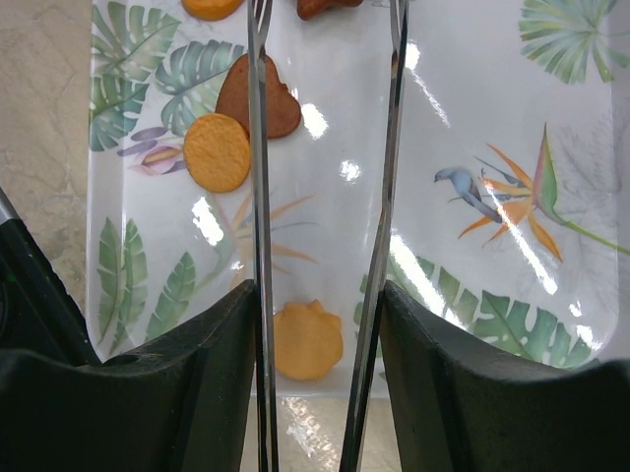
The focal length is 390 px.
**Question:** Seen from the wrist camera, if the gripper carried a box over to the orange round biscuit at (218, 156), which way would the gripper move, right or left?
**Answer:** left

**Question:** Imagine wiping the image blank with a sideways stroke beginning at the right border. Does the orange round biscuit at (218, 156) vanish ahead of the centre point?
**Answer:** no

